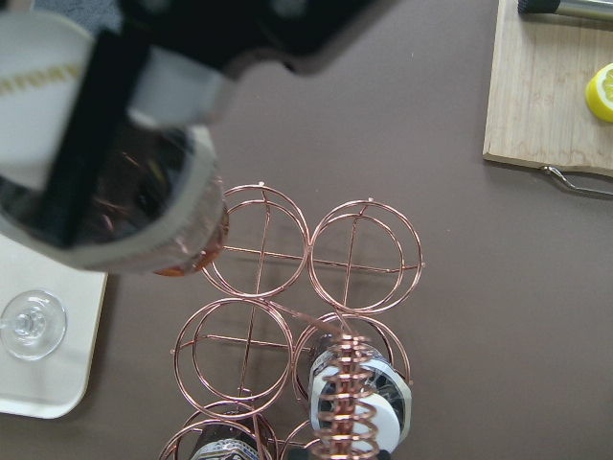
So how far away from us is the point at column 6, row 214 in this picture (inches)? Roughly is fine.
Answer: 4
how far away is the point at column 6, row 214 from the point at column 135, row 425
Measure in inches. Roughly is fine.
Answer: 16
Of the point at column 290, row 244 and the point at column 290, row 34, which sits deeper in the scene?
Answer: point at column 290, row 244
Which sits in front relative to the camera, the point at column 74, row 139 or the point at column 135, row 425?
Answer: point at column 74, row 139
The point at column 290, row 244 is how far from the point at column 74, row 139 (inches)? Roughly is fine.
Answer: 15
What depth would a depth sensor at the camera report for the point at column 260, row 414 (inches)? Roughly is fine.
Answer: 17
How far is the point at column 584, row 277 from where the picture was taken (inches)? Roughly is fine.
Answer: 18
